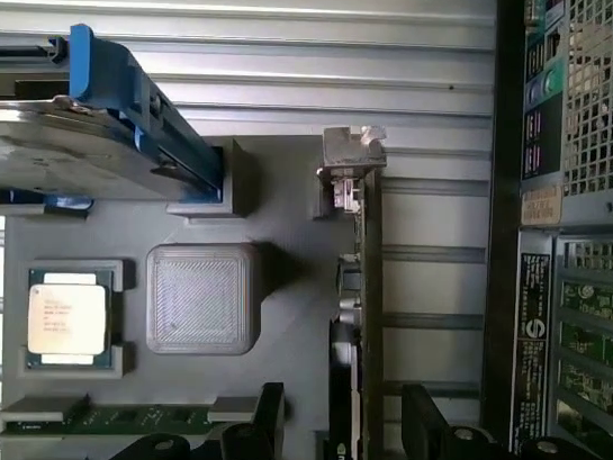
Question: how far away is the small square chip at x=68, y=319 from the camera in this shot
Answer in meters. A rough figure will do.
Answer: 0.24 meters.

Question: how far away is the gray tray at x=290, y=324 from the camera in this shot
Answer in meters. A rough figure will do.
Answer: 0.25 meters.

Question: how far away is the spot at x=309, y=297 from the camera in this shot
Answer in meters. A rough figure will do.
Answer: 0.25 meters.

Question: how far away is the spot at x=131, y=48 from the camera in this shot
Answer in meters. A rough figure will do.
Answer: 0.26 meters.

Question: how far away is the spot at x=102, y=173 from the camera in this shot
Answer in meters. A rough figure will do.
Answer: 0.17 meters.

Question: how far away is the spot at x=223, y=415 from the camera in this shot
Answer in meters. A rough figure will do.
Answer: 0.23 meters.

